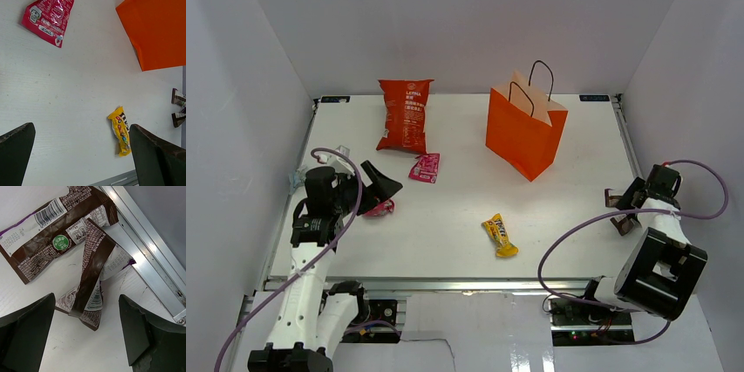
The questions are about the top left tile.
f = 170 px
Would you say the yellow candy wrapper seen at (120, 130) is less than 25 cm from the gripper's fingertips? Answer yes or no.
No.
